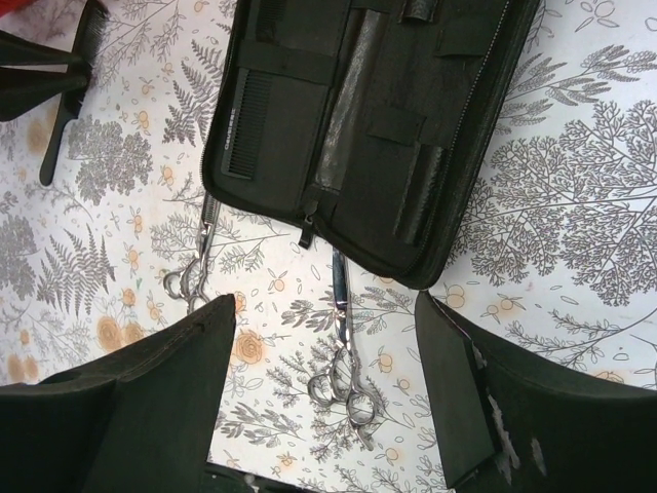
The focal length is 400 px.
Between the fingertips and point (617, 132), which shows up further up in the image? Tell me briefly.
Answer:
In the image, point (617, 132) appears further up.
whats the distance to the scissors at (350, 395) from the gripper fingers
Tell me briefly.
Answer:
0.167m from the fingertips.
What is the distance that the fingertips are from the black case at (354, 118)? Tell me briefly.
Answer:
Something like 0.155m.
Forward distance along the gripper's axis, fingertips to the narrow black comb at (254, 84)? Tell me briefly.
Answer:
0.199m along the approach axis.
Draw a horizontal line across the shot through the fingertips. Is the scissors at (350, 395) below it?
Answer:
Yes.
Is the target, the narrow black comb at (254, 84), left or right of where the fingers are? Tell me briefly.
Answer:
The answer is left.
